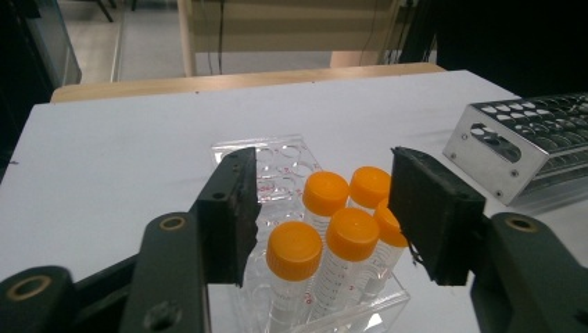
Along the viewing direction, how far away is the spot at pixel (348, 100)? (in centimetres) 49.1 centimetres
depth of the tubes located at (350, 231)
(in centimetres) 12.0 centimetres
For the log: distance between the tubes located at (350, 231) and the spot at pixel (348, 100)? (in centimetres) 39.9 centimetres
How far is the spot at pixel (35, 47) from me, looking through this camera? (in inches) 43.5 inches
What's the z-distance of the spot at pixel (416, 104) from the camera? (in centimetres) 50.7 centimetres
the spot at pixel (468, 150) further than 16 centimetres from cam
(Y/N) Y
